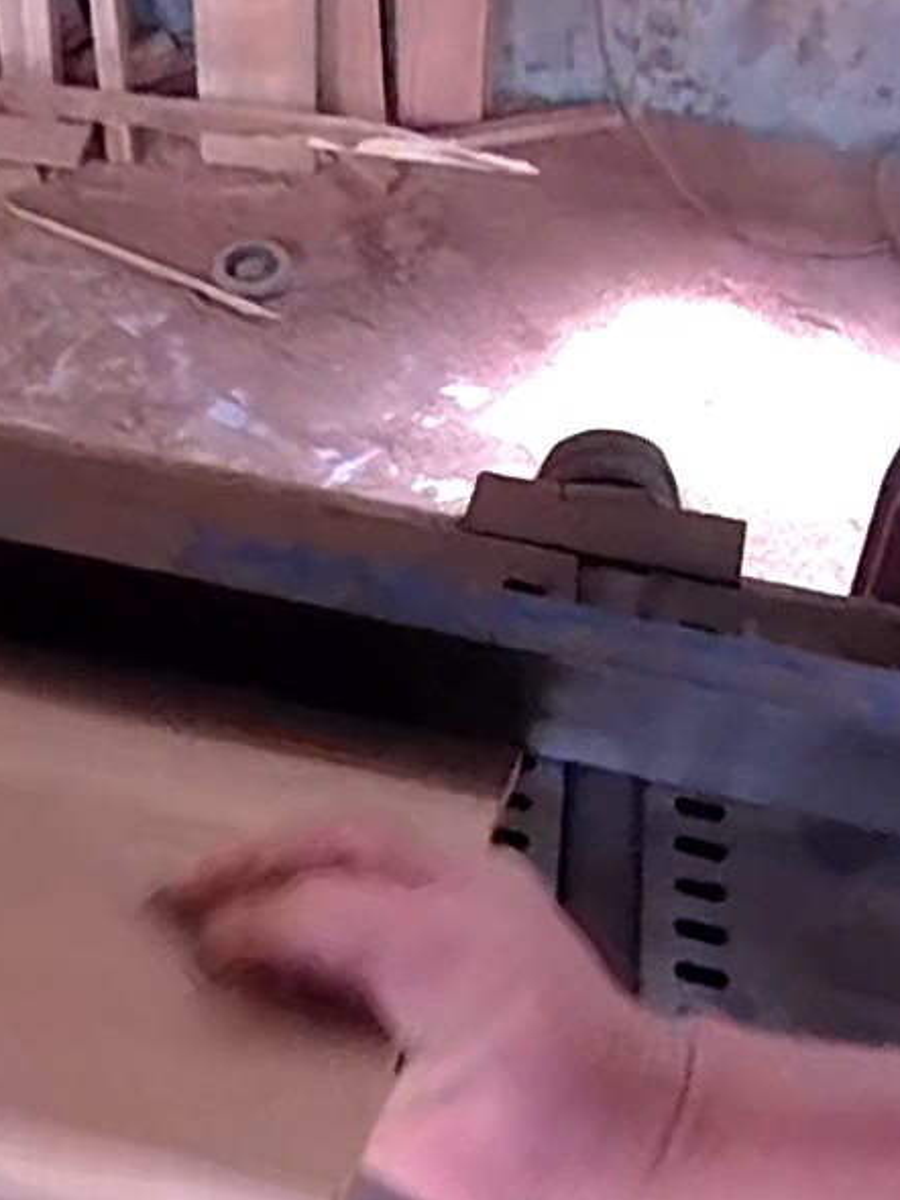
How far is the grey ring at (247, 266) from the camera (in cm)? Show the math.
Edges: (212, 270), (293, 270)
Real span ≈ 12.2 cm
Span in pixels = 293 - 212 = 81 px
Focal length ≈ 1180 px
Distance = focal length * real span / span in pixels = 1180 * 12.2 / 81 = 177.7 cm
